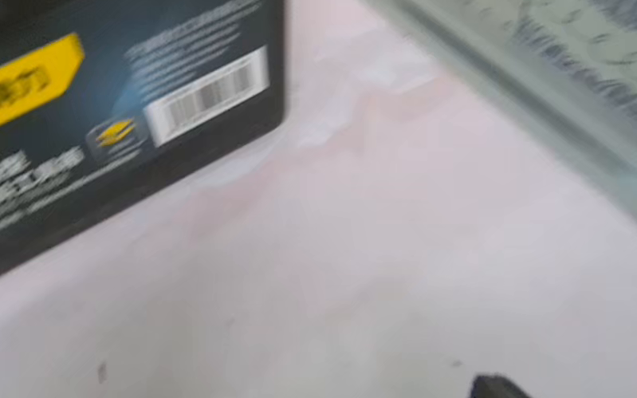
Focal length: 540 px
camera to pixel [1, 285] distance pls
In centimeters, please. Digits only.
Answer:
18
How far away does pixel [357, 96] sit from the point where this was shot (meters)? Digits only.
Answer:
0.23
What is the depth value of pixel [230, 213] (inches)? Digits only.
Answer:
8
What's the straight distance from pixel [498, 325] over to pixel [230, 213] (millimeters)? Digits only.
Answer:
91
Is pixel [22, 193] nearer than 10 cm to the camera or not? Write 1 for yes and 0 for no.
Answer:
0
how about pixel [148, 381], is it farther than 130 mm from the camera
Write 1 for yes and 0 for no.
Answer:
1
